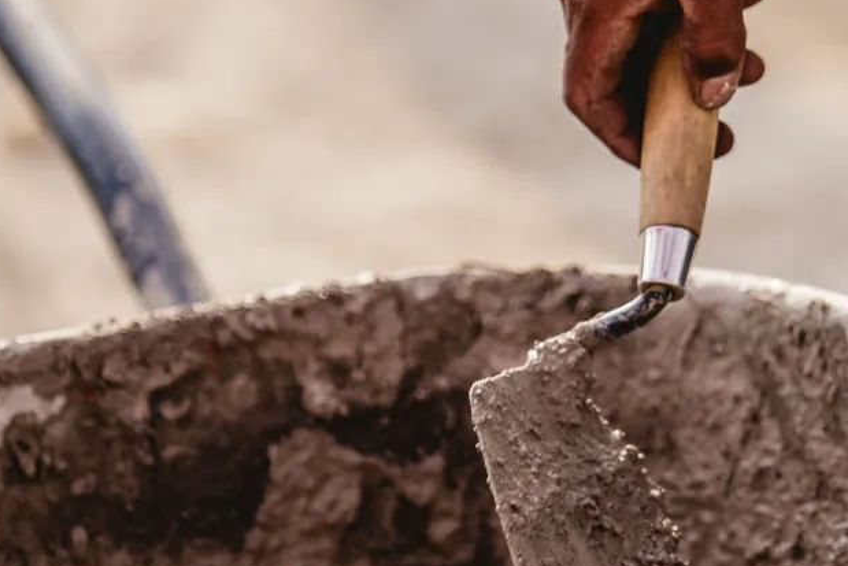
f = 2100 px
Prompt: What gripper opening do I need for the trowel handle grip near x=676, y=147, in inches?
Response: Approx. 1.4 inches

